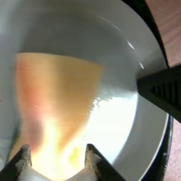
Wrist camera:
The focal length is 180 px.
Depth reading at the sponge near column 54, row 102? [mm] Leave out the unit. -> 141
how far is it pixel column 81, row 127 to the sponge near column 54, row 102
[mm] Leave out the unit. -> 34
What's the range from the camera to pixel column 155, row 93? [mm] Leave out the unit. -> 165
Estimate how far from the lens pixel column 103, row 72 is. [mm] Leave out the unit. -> 163
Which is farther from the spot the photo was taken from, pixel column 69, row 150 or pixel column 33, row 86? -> pixel column 69, row 150
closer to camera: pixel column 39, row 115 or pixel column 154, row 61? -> pixel column 39, row 115
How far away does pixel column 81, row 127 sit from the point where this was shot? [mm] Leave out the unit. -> 157
